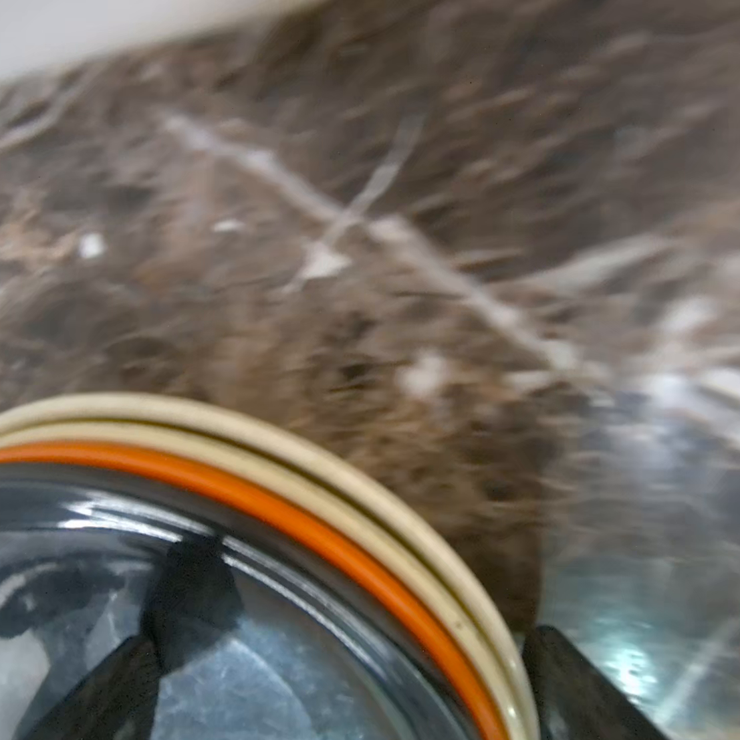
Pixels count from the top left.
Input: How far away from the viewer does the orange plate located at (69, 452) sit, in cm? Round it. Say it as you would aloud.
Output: eight centimetres
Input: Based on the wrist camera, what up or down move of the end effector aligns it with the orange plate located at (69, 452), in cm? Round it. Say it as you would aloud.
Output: four centimetres up
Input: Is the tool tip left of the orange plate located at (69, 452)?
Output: no
